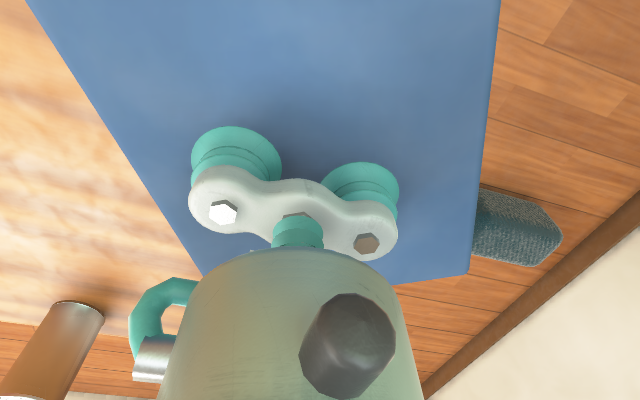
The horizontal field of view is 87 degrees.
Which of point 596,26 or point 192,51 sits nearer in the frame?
point 192,51

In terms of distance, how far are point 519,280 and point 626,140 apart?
78.1cm

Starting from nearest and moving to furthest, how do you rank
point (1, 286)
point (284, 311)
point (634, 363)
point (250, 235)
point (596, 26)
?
point (284, 311) → point (250, 235) → point (1, 286) → point (596, 26) → point (634, 363)

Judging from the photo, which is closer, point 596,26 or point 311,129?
point 311,129

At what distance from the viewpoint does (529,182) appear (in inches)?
51.21

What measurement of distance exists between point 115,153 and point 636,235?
1.769 meters

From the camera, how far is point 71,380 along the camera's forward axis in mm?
343

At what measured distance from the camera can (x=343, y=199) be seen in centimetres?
11.8

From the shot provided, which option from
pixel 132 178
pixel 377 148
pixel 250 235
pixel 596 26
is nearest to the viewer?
pixel 377 148

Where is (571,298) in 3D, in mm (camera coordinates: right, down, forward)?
(1127, 441, 1520)

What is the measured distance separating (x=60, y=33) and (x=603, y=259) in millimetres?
1862

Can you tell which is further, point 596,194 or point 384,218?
point 596,194

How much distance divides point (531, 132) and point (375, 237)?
1.292 m

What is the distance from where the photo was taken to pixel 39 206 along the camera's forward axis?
0.295 meters

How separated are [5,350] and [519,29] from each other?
2886 mm

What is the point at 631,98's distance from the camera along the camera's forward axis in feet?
3.609

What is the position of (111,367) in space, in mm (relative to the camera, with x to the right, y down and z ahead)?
(-1289, 1036, 2098)

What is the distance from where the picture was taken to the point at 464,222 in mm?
146

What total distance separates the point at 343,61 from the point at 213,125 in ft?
0.156

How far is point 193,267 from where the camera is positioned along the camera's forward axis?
0.350 metres

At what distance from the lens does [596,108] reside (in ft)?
3.668

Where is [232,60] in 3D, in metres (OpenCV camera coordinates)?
(-0.026, -0.042, 0.102)

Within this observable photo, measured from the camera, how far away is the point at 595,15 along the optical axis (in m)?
0.944
